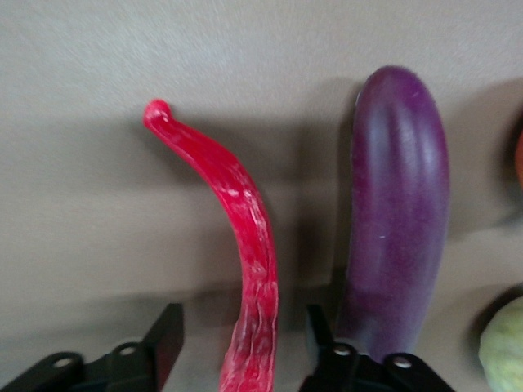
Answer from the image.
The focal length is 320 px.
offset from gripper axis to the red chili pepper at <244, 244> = 0 cm right / 4 cm up
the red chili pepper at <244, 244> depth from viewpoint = 14 cm
